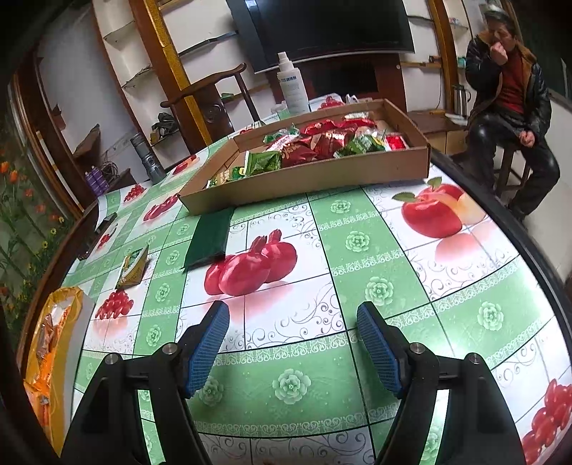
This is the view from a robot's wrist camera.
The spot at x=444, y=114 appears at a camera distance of one hundred thirty-five centimetres.
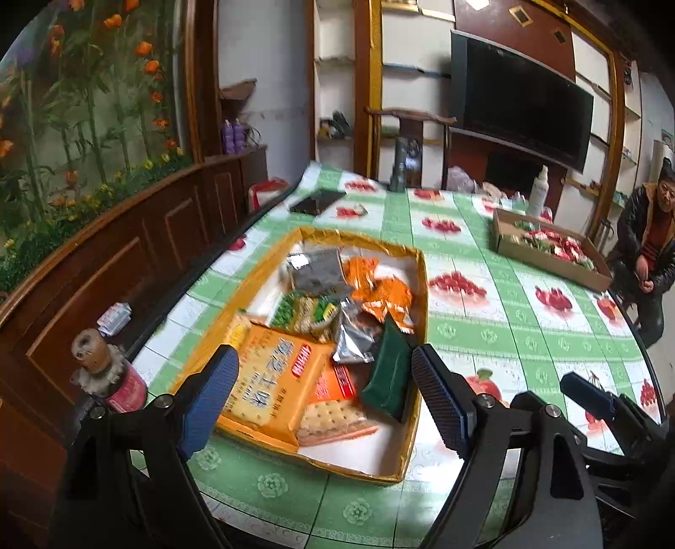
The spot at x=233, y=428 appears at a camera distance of sixteen centimetres.
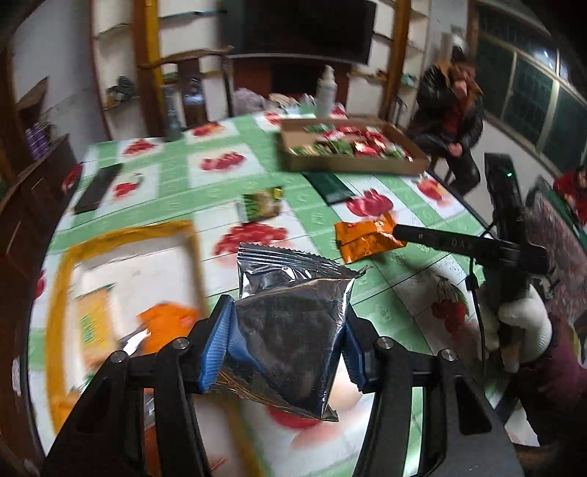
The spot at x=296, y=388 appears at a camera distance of eight centimetres.
